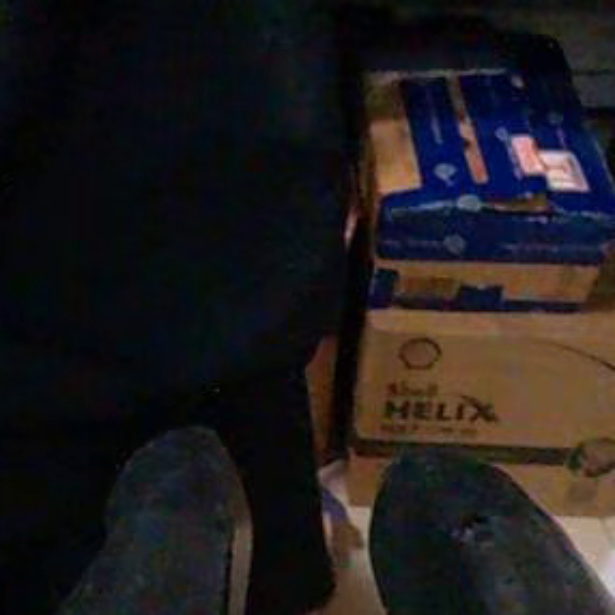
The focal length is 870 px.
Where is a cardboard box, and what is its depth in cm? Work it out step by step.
Location: (495, 207)
Endpoints: (366, 174), (607, 174)
Apparent size = 607 − 366 = 241 px
Physical size ≈ 24.6 cm
Depth = focal length × physical size / apparent size = 870 × 24.6 / 241 = 88.8 cm
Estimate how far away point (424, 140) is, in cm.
89.6
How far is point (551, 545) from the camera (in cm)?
7.2
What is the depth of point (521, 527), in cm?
7.3
